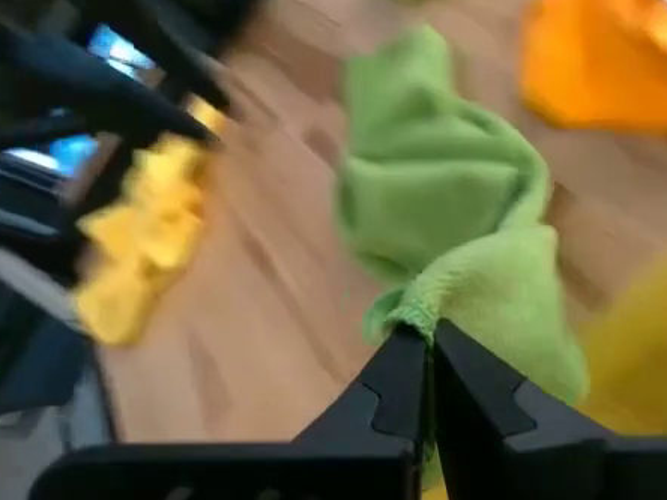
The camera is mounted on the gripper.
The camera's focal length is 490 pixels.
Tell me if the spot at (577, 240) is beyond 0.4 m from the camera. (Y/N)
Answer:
N
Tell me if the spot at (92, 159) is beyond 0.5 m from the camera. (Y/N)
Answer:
Y
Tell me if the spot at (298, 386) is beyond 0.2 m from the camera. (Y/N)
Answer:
Y
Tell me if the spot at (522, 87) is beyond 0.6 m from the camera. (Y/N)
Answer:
N
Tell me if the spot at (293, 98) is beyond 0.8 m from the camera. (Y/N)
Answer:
N
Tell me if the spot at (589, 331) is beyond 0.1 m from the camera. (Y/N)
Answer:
Y
